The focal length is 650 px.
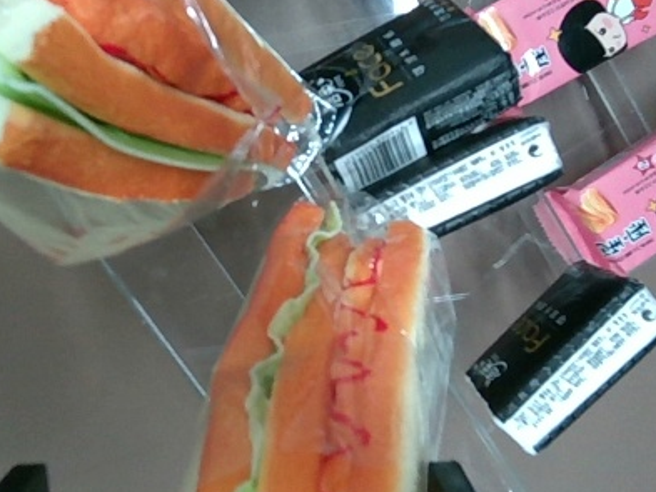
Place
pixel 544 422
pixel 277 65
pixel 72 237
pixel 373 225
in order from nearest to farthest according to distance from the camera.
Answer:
pixel 72 237, pixel 277 65, pixel 373 225, pixel 544 422

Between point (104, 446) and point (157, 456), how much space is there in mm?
33

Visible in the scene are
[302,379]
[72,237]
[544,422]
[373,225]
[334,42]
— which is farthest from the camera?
[334,42]

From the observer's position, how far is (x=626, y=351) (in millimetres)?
245

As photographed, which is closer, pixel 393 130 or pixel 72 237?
pixel 72 237

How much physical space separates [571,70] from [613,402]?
21.7 centimetres

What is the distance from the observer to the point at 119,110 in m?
0.128

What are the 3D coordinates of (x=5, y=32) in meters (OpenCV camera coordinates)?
(-0.057, -0.038, 0.109)

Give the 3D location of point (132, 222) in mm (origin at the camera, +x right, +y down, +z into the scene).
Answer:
(-43, -5, 138)

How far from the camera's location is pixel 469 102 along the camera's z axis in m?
0.227

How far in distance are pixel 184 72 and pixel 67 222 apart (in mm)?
41

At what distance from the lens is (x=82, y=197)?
0.403 feet

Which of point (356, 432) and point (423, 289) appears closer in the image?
point (356, 432)

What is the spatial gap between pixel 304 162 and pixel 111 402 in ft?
0.779

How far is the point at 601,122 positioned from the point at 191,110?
29.7 cm

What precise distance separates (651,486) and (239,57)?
40.3cm

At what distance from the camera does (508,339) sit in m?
0.277

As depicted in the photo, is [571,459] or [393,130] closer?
[393,130]

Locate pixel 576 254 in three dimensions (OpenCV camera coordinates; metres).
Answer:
(0.121, 0.004, 0.322)

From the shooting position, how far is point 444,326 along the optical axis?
0.194 meters

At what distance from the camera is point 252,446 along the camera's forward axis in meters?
0.133

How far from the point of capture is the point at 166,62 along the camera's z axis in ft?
0.423

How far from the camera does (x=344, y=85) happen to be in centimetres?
23.5
